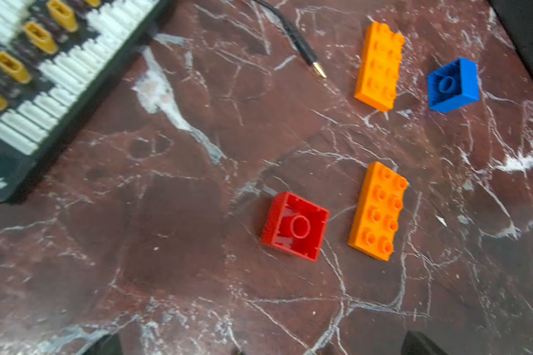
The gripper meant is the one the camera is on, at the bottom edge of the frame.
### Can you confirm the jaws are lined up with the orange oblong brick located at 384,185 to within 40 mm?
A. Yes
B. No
B

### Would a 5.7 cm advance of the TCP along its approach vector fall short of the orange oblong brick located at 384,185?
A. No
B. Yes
B

